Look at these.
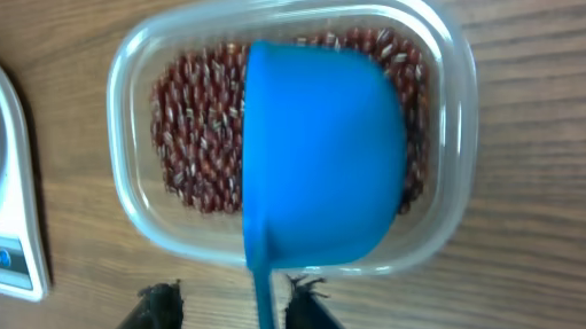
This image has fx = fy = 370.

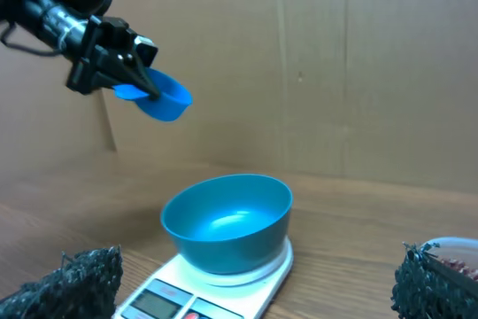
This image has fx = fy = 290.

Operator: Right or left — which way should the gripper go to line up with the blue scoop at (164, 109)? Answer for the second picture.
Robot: left
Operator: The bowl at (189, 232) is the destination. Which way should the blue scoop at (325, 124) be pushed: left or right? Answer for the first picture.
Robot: left
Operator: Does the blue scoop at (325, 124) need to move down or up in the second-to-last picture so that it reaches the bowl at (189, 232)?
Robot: down
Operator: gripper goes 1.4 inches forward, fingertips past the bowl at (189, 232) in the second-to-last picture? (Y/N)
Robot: N
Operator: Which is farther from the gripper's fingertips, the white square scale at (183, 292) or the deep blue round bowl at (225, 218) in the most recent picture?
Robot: the deep blue round bowl
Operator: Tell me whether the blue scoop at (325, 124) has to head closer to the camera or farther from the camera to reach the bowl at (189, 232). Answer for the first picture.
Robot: farther
